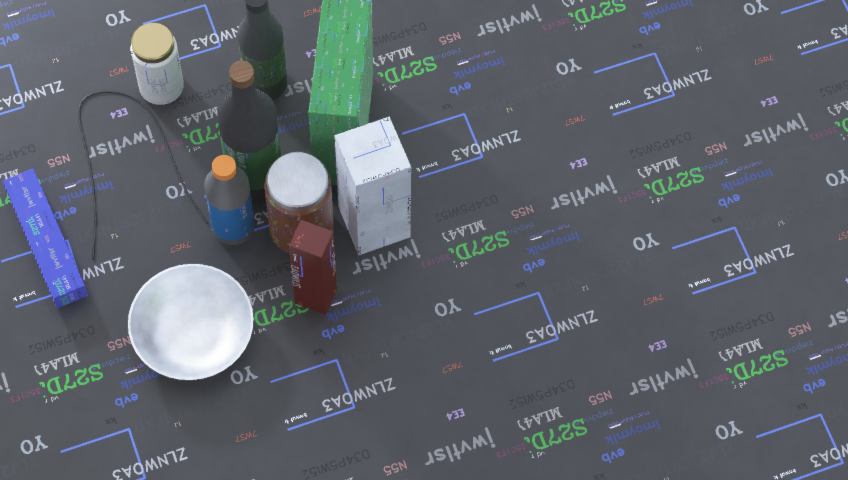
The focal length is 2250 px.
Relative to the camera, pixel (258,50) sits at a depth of 2.97 m.
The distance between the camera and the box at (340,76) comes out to 2.88 m.
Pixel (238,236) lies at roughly 2.99 m from the camera.
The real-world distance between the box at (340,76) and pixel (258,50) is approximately 0.15 m.
